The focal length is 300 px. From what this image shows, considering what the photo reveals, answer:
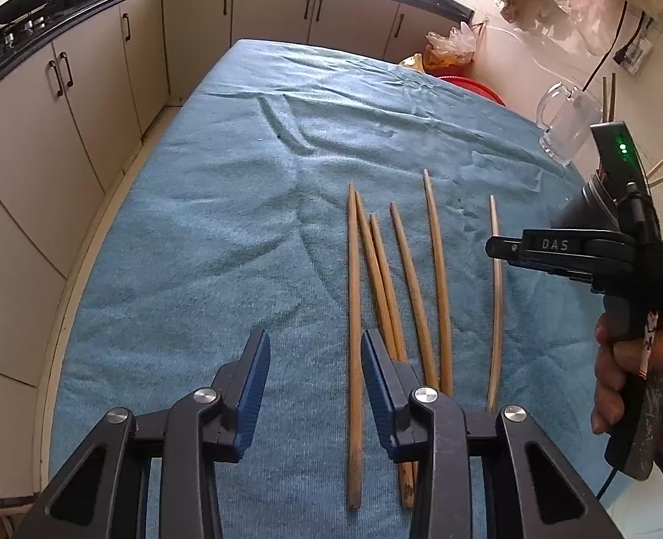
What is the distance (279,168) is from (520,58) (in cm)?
104.0

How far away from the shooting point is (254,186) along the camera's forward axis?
235mm

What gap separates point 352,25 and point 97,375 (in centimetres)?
149.1

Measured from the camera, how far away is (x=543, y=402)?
0.19 metres

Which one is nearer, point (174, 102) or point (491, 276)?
point (491, 276)

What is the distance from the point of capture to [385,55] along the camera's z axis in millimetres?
1168

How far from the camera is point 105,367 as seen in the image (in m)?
0.14

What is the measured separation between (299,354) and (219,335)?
0.05 meters

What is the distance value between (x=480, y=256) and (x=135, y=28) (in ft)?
4.64

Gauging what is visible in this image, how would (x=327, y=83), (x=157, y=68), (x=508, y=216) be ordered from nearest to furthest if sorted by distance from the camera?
(x=508, y=216) → (x=327, y=83) → (x=157, y=68)

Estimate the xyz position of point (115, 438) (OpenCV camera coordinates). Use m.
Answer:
(-0.052, 0.042, 0.051)

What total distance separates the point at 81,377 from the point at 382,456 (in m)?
0.19

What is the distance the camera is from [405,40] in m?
1.08

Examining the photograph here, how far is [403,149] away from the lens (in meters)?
0.31

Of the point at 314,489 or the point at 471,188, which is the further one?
the point at 471,188

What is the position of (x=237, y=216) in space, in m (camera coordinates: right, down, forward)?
(-0.071, -0.040, 0.217)

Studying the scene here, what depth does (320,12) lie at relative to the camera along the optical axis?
97.6 centimetres

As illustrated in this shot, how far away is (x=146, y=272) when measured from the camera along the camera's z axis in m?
0.18

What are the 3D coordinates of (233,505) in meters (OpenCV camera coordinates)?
(-0.051, 0.131, 0.123)

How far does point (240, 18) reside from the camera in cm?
97.4

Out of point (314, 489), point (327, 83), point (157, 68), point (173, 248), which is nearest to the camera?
point (314, 489)

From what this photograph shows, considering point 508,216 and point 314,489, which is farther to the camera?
point 508,216

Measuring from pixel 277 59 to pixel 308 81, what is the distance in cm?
8.4
